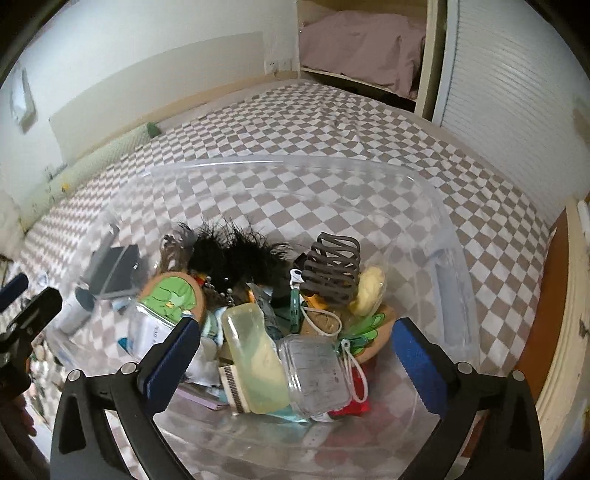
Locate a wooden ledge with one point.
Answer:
[542,318]

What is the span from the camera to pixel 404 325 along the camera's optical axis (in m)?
0.094

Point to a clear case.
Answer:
(313,366)

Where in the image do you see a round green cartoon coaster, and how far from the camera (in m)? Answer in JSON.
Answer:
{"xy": [173, 295], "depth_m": 0.240}

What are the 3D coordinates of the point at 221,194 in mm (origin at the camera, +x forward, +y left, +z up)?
(503, 176, 139)

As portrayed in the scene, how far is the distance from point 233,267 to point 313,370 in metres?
0.179

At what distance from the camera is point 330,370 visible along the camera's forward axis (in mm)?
181

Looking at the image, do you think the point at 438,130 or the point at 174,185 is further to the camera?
the point at 438,130

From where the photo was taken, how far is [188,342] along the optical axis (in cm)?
9.0

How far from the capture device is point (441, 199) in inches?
6.83

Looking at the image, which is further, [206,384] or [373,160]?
[373,160]

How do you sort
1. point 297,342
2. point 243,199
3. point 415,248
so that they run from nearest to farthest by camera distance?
point 297,342
point 415,248
point 243,199

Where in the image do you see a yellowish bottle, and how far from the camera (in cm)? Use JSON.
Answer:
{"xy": [258, 355], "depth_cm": 20.6}

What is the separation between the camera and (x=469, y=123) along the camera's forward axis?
1.735ft

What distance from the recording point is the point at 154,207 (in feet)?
1.643

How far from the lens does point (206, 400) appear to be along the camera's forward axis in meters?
0.192

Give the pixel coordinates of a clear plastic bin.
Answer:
[454,236]

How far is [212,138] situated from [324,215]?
0.536m

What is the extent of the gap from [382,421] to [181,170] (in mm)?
408

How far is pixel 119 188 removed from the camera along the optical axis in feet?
1.935

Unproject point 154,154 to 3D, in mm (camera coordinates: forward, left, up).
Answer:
(687, 546, 380)

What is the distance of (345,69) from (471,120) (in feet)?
2.058
